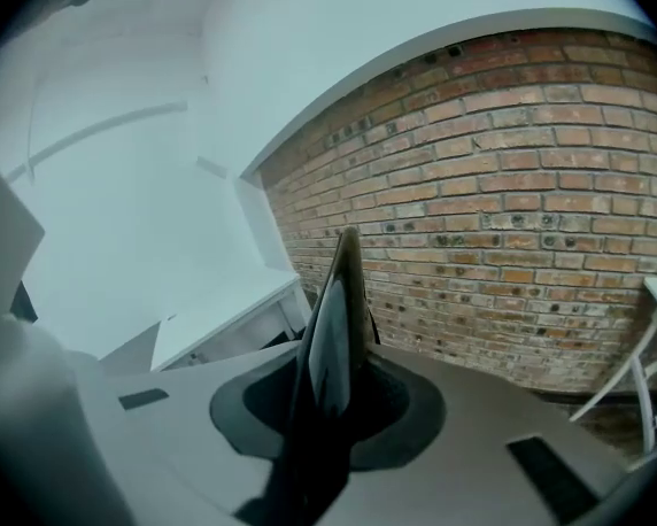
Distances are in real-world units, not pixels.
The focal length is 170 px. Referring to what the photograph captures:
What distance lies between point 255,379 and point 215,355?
143.8 cm

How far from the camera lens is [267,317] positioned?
134.4 cm

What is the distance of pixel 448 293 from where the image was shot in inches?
22.58

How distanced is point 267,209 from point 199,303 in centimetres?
76.1

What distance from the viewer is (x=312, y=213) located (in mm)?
883

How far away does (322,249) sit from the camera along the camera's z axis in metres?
0.97

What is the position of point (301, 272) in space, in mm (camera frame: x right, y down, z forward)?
(-197, 72, 1258)

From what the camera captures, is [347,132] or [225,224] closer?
[347,132]

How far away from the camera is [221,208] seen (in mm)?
1007

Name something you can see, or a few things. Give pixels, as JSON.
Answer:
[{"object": "glossy black chair panel", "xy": [333, 327]}]

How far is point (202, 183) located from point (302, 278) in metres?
0.95

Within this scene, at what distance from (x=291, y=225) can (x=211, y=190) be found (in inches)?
23.05

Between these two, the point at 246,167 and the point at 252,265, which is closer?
the point at 246,167

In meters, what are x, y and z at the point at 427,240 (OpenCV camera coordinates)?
(0.344, -0.075, 0.549)

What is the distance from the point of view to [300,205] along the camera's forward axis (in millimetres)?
926

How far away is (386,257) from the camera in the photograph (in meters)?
0.70

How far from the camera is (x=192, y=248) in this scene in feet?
3.02

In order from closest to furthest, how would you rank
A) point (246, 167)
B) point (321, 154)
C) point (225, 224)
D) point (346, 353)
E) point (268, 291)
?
point (346, 353)
point (321, 154)
point (268, 291)
point (246, 167)
point (225, 224)
